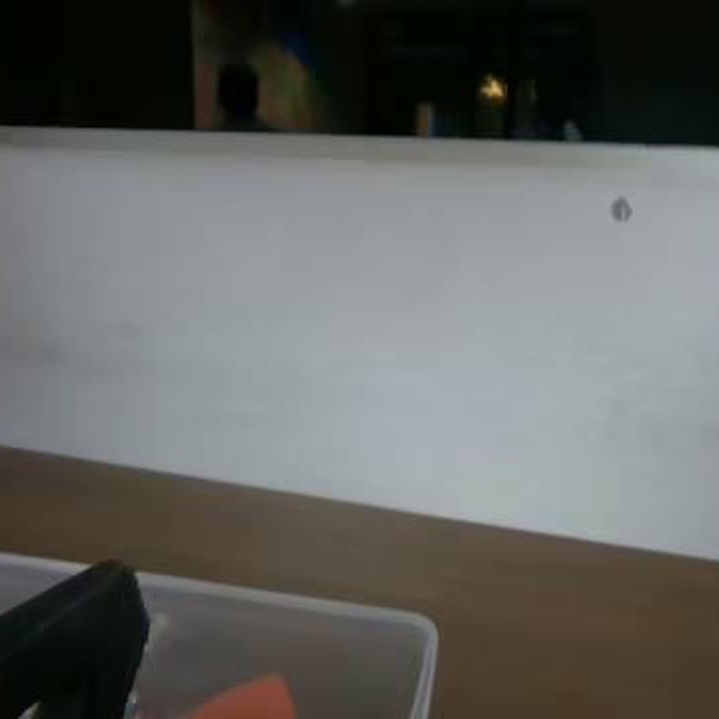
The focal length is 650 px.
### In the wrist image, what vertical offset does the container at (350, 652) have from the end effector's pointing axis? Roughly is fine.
Down: 24 cm

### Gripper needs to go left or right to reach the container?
Left

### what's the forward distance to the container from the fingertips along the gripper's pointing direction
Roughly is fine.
20 cm

